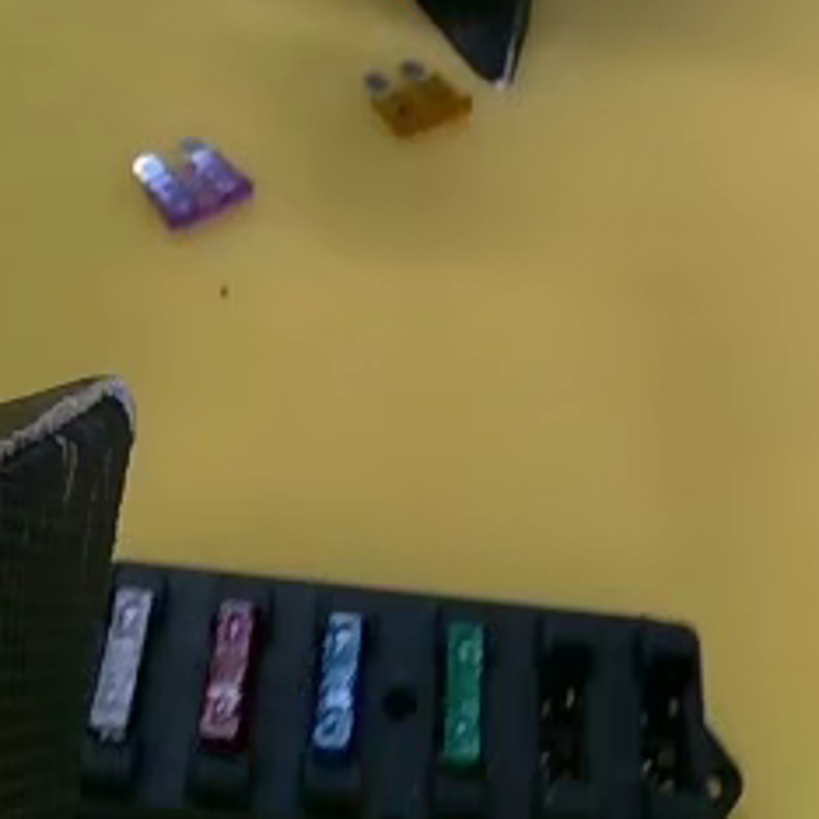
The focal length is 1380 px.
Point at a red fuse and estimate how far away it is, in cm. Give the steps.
Pixel: (236, 621)
Endpoints: (221, 746), (236, 600)
Span in the image = sqrt((236 - 221)**2 + (746 - 600)**2) = 147 px
True span ~ 2.1 cm
Distance from the camera = focal length * true span / span in the image = 1380 * 2.1 / 147 = 19.7 cm
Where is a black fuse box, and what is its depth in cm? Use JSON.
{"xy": [523, 778], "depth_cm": 19.0}
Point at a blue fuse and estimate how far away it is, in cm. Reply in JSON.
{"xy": [344, 628], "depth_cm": 19.8}
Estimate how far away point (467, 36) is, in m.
0.300
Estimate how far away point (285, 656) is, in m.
0.197
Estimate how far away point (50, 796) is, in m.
0.084
